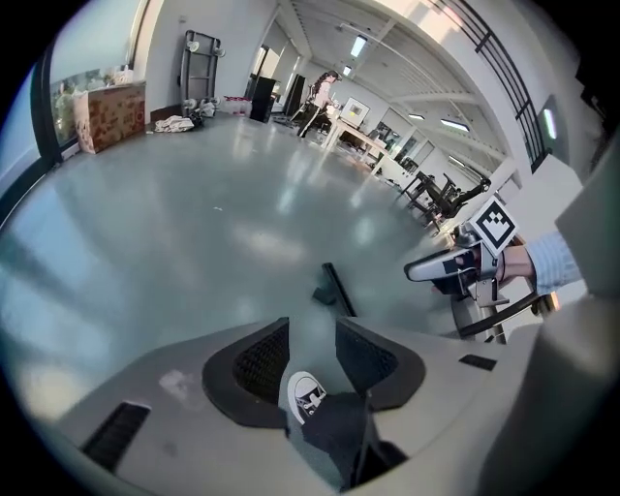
> The point at column 314, row 163 and the point at column 377, row 221: distance? Give it in millimetres. No need to be exact. Tell me briefly.
Just about 856 mm.
> quick q: the nozzle near column 335, row 289 under 1000 mm from the cam?
yes
> Which one is more in the foreground, the point at column 233, row 121 or the point at column 214, row 317? Tell me briefly.
Should be the point at column 214, row 317.
> The point at column 216, row 300: more than 240 mm from the lens or not?
yes
> As seen in the photo, which lies farther from the camera: the point at column 314, row 163 or the point at column 329, row 326? Tell me briefly.
Looks like the point at column 314, row 163.
> Camera-to-point at column 377, row 221 range? Give it in millimetres. No need to be exact. Tell me briefly.
About 1124 mm from the camera.
